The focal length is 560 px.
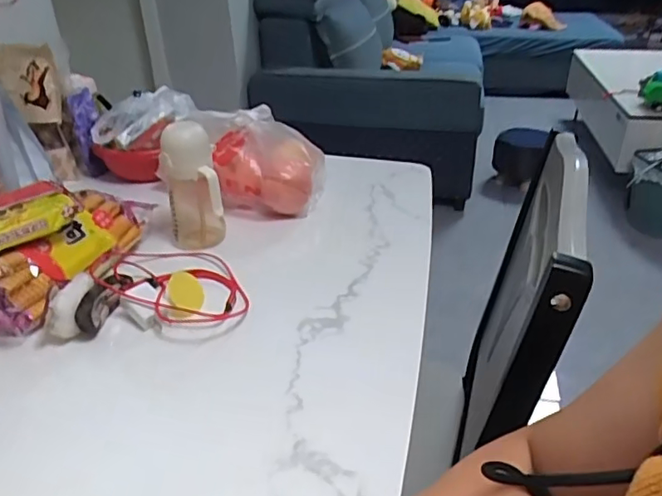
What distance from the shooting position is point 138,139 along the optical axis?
934 mm

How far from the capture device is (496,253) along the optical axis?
7.313 feet

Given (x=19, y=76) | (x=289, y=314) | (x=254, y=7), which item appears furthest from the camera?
(x=254, y=7)

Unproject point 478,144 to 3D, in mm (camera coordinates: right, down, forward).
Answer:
(655, -458, 2473)

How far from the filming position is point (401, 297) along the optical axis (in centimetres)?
68.4

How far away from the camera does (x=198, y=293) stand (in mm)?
697

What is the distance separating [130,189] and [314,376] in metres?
0.630

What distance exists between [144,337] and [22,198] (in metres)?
0.240

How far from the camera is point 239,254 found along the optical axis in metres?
0.787

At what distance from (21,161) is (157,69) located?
1975 millimetres

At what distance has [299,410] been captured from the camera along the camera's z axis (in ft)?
1.718

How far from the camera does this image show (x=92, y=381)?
1.925ft

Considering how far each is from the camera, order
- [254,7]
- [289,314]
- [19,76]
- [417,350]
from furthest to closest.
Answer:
[254,7] → [19,76] → [289,314] → [417,350]

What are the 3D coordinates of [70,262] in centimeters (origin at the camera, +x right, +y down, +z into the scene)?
(-32.7, 1.8, 70.0)

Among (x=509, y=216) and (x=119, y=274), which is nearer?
(x=119, y=274)

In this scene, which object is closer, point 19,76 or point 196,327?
point 196,327

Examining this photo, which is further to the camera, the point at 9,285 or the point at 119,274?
the point at 119,274

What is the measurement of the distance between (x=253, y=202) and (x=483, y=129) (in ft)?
6.272

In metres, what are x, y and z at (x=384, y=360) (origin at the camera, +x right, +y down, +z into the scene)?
(0.057, 0.120, 0.594)

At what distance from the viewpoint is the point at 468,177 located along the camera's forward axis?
248.0 cm

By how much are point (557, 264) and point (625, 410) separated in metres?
0.164

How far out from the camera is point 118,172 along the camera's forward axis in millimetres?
994

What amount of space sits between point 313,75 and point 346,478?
2322 mm
